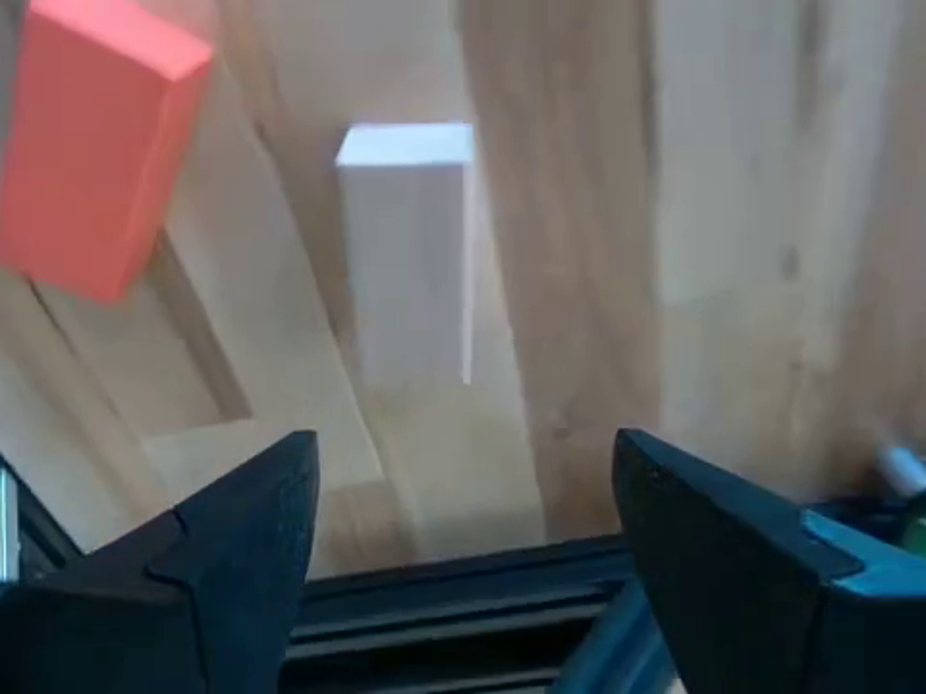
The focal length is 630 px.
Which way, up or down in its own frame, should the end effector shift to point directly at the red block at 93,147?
up
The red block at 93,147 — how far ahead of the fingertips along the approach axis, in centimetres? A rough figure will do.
around 4 centimetres
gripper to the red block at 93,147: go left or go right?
left
